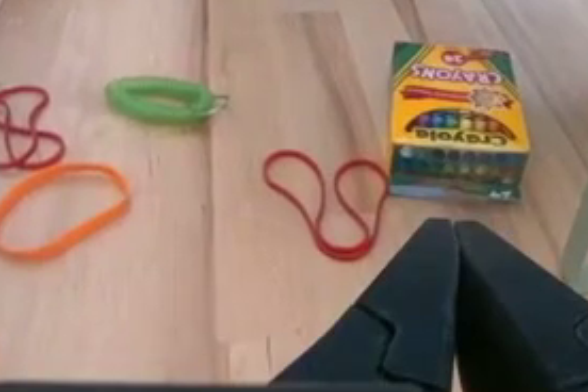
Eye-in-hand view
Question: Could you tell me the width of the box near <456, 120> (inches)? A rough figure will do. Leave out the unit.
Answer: 3

